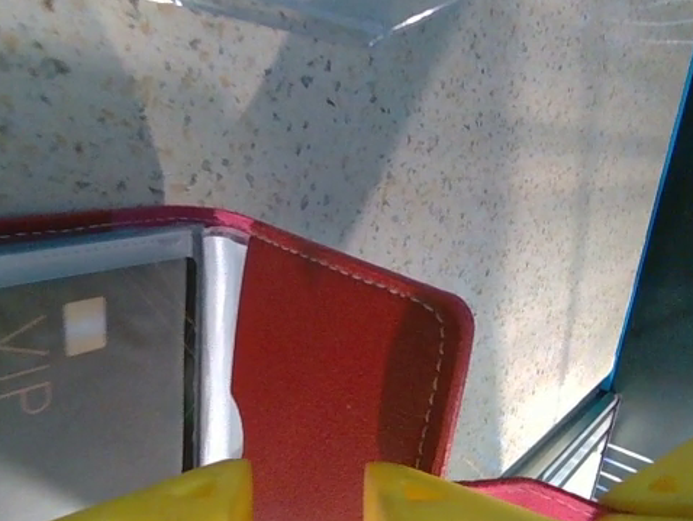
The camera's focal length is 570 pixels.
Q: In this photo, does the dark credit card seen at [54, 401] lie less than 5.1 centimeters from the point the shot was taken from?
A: nope
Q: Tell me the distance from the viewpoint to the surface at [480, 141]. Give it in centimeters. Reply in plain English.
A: It's about 24.7 centimeters away.
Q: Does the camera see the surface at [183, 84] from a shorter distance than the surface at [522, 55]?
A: yep
